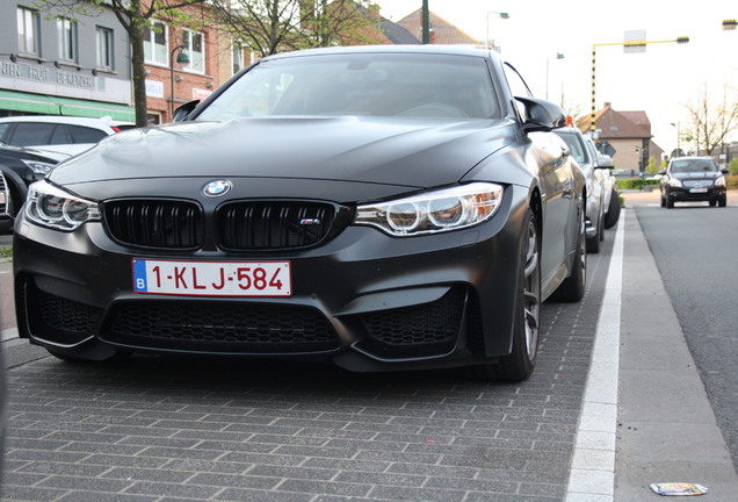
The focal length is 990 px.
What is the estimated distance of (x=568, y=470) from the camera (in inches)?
122

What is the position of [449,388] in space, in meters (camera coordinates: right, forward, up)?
(0.34, 4.20, -0.58)

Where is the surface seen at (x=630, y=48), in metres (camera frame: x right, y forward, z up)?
(9.31, 35.38, 7.20)

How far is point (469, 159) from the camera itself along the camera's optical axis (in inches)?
156

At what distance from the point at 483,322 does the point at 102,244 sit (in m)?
1.50

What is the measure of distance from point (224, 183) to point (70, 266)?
711mm

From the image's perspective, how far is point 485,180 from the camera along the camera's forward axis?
12.8 ft

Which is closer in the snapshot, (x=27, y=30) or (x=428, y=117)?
(x=428, y=117)

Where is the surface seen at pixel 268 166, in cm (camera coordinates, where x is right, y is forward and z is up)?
(-39, 385, 33)

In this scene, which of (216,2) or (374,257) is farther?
(216,2)

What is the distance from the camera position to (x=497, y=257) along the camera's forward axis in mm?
3814

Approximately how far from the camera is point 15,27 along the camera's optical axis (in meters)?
27.1

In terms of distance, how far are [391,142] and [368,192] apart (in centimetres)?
43

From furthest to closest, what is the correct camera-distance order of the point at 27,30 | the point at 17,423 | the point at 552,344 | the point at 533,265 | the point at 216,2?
1. the point at 27,30
2. the point at 216,2
3. the point at 552,344
4. the point at 533,265
5. the point at 17,423

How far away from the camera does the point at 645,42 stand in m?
35.1

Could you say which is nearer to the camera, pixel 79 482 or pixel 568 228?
pixel 79 482

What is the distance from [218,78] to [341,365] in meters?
35.7

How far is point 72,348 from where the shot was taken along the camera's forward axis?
4043 millimetres

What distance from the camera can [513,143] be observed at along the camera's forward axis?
14.7 ft

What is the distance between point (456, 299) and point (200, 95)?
34.5 metres

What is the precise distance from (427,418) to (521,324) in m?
0.63

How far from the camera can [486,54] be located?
560 centimetres

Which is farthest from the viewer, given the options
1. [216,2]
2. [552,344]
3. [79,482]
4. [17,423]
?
[216,2]
